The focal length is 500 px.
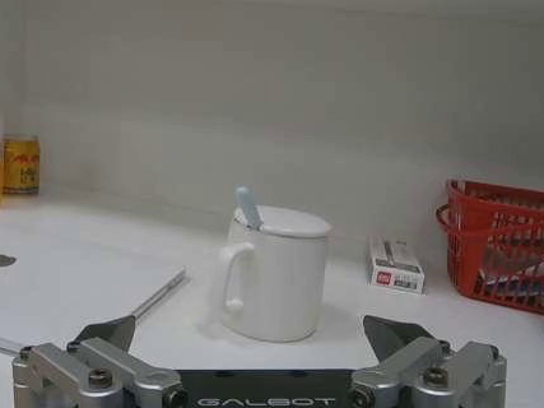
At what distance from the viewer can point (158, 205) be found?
0.805 metres

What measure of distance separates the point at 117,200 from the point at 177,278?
0.346 meters

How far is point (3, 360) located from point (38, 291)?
0.092 meters

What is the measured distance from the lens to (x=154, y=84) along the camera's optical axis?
795mm

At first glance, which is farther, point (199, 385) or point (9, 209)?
point (9, 209)

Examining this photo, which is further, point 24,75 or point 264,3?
point 24,75

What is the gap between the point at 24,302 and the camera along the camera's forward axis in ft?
1.243

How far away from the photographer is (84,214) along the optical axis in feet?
2.279

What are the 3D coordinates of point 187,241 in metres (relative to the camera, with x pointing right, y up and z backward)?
(-0.110, -0.049, -0.646)

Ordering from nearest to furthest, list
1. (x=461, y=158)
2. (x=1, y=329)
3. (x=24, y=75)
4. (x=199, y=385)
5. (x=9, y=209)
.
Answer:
(x=199, y=385) → (x=1, y=329) → (x=9, y=209) → (x=461, y=158) → (x=24, y=75)

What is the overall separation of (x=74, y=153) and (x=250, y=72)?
1.123 ft

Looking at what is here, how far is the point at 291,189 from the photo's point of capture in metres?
0.777

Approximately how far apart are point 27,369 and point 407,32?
67.6 cm

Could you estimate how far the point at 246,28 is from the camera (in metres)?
0.750

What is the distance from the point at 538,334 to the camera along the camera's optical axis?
0.521 meters

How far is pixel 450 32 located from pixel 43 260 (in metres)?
0.587

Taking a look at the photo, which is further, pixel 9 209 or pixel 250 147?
pixel 250 147

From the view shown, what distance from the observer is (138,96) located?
804mm

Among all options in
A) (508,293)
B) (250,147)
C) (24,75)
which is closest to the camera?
(508,293)

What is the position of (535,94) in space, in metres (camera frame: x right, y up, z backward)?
(0.343, 0.142, -0.689)

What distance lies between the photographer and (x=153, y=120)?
80.6 centimetres

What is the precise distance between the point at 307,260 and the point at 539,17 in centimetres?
45.1

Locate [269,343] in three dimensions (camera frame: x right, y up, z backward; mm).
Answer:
(-3, -114, -408)
